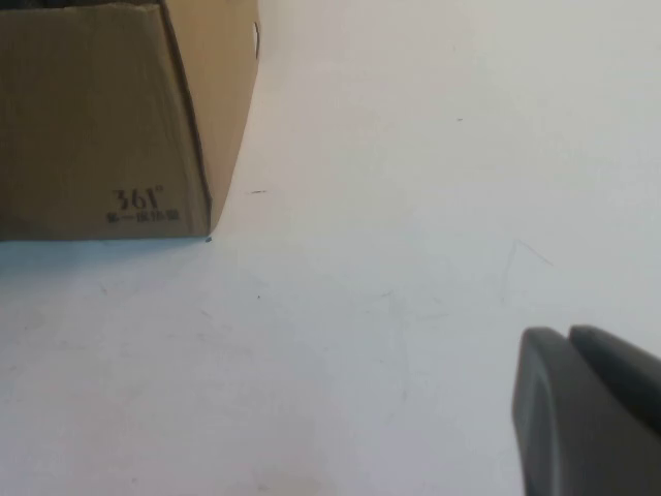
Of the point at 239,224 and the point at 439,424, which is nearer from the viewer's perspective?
the point at 439,424

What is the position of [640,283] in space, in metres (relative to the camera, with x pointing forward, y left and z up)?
(0.284, -0.144, -0.013)

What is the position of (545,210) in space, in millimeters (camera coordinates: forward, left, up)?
(326, -117, 23)

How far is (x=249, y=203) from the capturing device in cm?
34.8

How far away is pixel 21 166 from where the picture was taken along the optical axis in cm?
28.4

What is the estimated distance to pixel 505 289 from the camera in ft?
0.94

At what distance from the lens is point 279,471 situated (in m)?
0.23

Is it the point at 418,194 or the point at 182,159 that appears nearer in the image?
the point at 182,159

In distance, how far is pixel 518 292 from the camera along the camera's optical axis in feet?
0.94

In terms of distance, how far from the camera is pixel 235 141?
36.7 centimetres

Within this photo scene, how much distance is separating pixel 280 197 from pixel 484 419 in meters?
0.17

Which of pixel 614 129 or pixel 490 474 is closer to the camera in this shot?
pixel 490 474

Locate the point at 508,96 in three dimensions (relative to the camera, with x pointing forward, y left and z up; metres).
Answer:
(0.409, -0.122, 0.104)

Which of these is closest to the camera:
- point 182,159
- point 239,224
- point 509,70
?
point 182,159

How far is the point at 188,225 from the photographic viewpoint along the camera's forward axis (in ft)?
1.03

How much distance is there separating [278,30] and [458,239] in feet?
0.94

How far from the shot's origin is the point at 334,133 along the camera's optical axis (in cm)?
39.4

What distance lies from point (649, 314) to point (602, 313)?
0.02m

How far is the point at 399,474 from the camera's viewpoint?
0.23m

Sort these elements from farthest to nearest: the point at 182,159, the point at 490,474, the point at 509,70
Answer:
the point at 509,70 → the point at 182,159 → the point at 490,474

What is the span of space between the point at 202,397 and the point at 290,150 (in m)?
0.18

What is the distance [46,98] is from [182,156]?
0.192ft

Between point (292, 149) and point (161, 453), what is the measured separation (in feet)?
0.68
